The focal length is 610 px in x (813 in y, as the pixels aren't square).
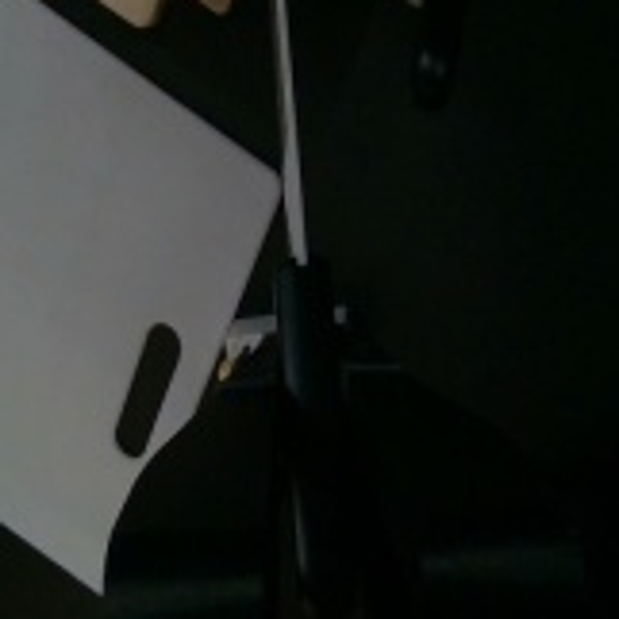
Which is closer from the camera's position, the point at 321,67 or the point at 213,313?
the point at 321,67

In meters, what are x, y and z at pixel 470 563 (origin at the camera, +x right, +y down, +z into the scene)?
(0.019, 0.023, 0.074)

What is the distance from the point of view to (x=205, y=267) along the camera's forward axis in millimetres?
356

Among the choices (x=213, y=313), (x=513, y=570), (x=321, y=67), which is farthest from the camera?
(x=213, y=313)

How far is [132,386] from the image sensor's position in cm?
38.5

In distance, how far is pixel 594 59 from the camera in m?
0.30

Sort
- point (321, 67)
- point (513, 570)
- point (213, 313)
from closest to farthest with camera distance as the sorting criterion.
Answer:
point (513, 570) < point (321, 67) < point (213, 313)

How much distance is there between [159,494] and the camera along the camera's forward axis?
83mm

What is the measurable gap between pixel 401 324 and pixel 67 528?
0.26 m

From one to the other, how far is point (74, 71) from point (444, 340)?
0.24 meters

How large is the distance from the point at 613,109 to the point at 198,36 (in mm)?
215

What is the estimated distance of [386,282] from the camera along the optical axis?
0.34 metres

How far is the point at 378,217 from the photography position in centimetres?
33.6

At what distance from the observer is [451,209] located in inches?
12.93

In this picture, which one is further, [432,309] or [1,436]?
[1,436]

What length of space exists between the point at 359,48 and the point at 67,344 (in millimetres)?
228

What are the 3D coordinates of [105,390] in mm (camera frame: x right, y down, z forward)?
(-133, 40, 389)

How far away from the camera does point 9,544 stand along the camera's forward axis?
1.446ft

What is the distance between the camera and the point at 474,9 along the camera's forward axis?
30.0cm

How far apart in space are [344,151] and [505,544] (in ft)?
0.88

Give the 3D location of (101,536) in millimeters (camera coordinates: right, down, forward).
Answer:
(-147, 120, 422)

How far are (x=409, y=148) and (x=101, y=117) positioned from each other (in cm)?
17.4

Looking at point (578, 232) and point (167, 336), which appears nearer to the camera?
point (578, 232)
